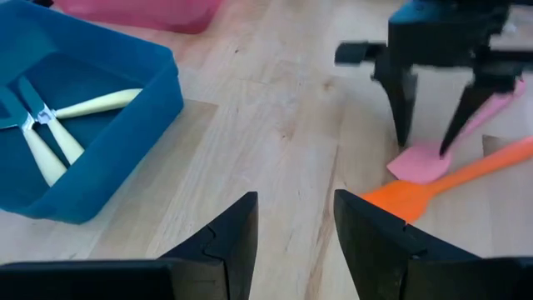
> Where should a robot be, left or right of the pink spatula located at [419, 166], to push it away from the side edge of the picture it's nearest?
right
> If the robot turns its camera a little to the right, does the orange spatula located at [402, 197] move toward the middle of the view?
yes
